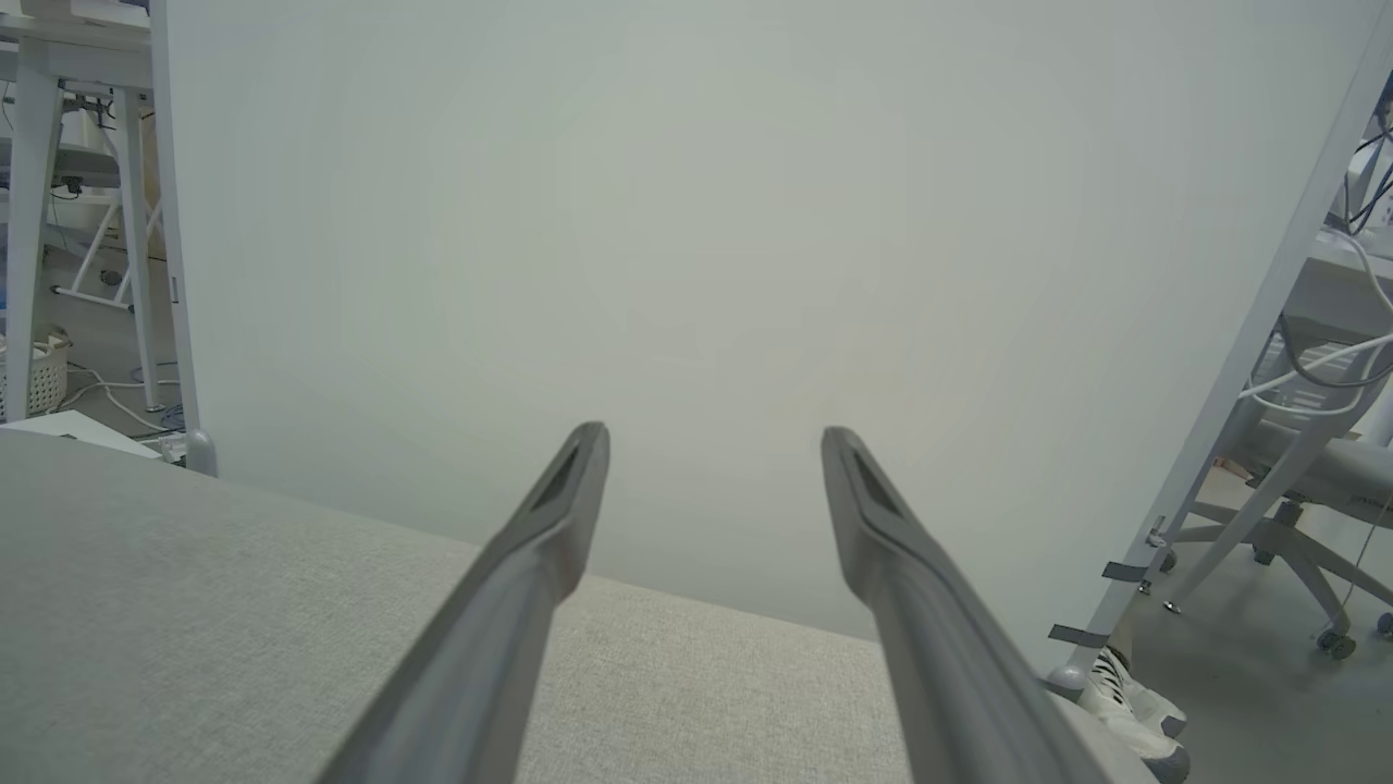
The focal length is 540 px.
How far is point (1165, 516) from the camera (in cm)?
53.3
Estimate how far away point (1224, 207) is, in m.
0.445
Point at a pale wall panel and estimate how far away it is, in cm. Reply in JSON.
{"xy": [697, 217], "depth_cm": 53.0}
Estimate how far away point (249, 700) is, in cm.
26.5
